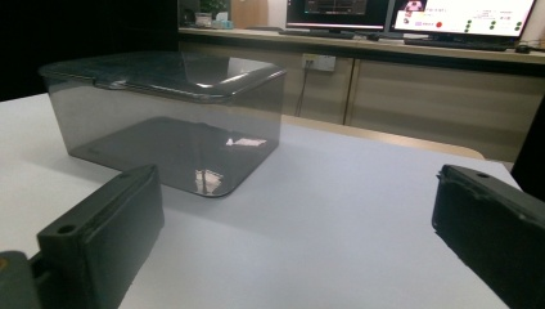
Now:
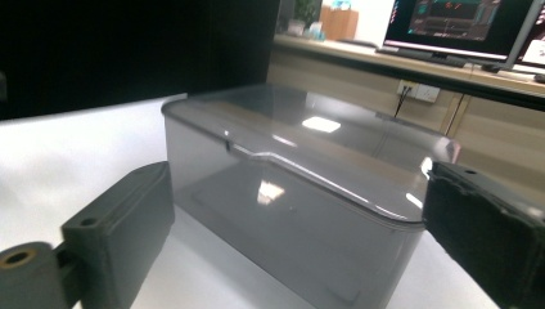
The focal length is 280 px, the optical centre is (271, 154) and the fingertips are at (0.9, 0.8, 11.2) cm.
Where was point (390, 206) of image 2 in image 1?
[204, 91]
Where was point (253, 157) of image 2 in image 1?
[113, 86]
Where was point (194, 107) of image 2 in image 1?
[67, 65]
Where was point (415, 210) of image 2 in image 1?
[225, 89]
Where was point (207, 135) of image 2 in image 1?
[78, 80]
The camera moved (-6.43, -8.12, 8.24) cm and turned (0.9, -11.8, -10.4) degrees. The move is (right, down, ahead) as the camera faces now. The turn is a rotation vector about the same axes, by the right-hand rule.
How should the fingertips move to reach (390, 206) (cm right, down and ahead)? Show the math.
In image 1: (204, 91)
Lens distortion: small
Without the rotation = (204, 91) rotated by (-0.9, 11.8, 10.4) degrees = (274, 91)
Shift in x = 274 - 390 = -116 px
Pixels from centre = 274 - 271 = 3 px
Depth = (focal length × move right - pixels from centre × move ahead) / shift = (280 × (-6.43) - 3 × 8.24) / (-116) = (-1800.4 - 24.72) / (-116) = -1825.12 / (-116) = 15.7 cm
Right of the camera = (x - centre x) × depth / focal length = (390 - 271) × 15.7 / 280 = 6.7 cm
Down from the camera = (y - centre y) × depth / focal length = (206 - 154) × 15.7 / 280 = 2.9 cm
Offset = (right, down, depth) - fingertips = (6.7, 2.9, 15.7) - (0.9, 0.8, 11.2) = (5.8, 2.1, 4.5) cm
Between the fingers? no
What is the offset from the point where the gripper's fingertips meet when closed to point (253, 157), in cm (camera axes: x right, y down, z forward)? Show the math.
In image 1: (113, 86)
Lens distortion: small
Without the rotation = (113, 86) rotated by (-0.9, 11.8, 10.4) degrees = (195, 76)
Shift in y = 76 - 157 = -81 px
Pixels from centre = 76 - 154 = -78 px
Depth = (focal length × move down - pixels from centre × move ahead) / shift = (280 × (-8.12) - (-78) × 8.24) / (-81) = (-2273.6 - (-642.72)) / (-81) = -1630.88 / (-81) = 20.1 cm
Right of the camera = (x - centre x) × depth / focal length = (253 - 271) × 20.1 / 280 = -1.3 cm
Down from the camera = (y - centre y) × depth / focal length = (157 - 154) × 20.1 / 280 = 0.2 cm
Offset = (right, down, depth) - fingertips = (-1.3, 0.2, 20.1) - (0.9, 0.8, 11.2) = (-2.2, -0.6, 8.9) cm
Between the fingers? no
